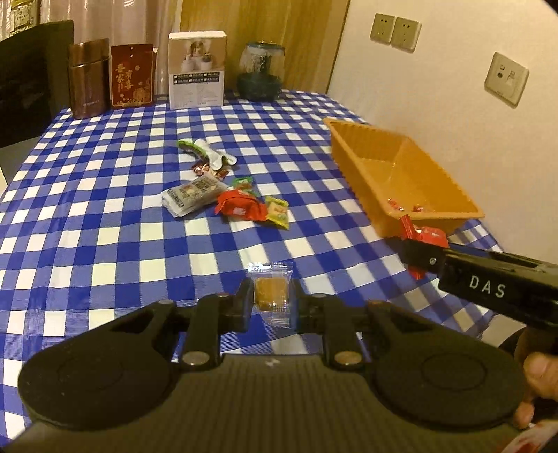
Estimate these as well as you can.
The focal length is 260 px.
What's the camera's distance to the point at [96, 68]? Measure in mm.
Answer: 421 mm
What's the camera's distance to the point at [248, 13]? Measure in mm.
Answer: 549 mm
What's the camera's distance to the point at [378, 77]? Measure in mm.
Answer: 600 mm
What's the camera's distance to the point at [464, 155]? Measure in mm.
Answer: 423 mm
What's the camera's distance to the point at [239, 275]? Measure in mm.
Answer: 260 mm
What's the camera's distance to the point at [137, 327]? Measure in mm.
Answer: 74 mm
